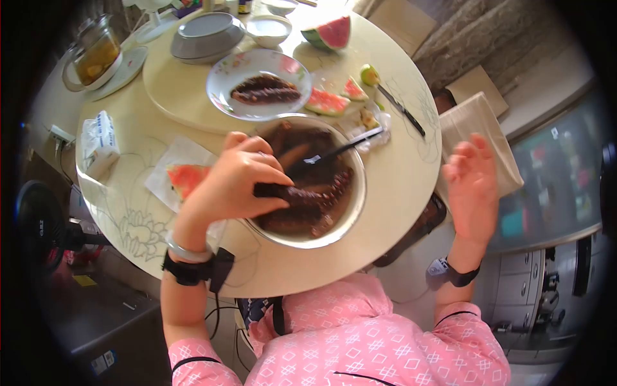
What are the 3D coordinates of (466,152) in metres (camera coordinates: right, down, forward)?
(0.169, -0.042, 0.170)

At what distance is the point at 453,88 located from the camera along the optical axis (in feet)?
3.555

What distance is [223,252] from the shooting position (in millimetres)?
248

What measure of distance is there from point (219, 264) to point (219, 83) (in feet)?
1.020

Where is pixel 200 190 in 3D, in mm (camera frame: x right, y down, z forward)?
(-132, 1, 197)

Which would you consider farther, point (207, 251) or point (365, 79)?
point (365, 79)

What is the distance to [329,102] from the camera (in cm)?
36.3

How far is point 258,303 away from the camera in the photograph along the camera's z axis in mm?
405

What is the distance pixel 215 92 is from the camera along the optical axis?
0.287 meters

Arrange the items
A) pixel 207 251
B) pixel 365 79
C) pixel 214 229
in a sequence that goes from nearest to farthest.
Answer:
pixel 207 251
pixel 214 229
pixel 365 79

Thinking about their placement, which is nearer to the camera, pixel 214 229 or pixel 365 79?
pixel 214 229

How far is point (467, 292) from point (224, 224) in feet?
1.455

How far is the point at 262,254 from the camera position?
1.011ft

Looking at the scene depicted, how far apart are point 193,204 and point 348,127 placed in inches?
13.83

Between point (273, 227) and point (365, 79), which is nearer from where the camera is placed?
point (273, 227)

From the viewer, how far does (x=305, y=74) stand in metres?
0.346

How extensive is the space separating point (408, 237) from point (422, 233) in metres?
0.105

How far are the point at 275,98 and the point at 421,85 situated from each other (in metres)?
0.598

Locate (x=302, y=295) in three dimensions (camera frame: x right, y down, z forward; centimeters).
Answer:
(-2.8, 22.5, 37.8)

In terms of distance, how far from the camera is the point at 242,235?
1.005 ft

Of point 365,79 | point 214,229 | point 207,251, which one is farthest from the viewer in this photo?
point 365,79

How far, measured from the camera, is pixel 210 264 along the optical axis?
229 millimetres

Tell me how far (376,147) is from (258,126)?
273 millimetres
